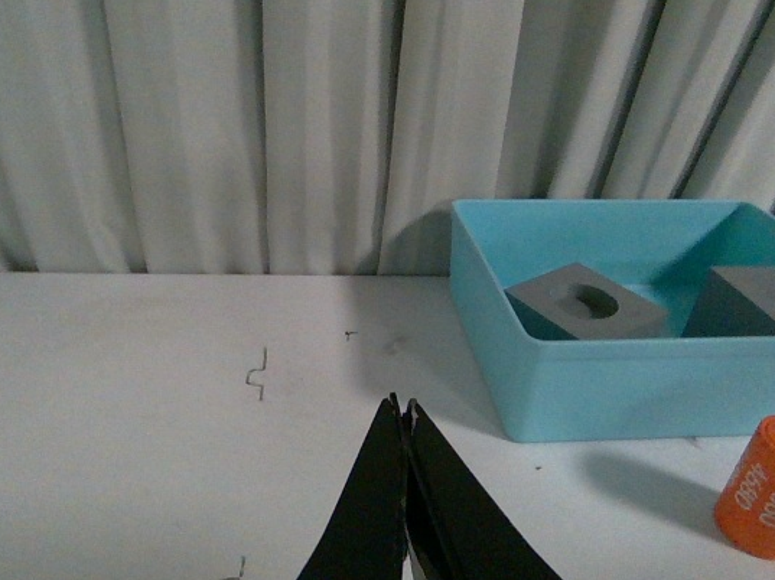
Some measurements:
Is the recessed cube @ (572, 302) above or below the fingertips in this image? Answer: Above
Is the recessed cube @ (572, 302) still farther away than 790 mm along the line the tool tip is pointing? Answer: No
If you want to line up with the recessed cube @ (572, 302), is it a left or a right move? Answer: Right
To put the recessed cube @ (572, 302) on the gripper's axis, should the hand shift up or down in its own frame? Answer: Down
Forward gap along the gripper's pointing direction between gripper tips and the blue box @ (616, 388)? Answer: Approx. 23.4 cm
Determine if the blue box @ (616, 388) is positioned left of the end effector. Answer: No
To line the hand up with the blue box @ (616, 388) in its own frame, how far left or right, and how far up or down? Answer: Right 19.0 cm, then down 19.7 cm
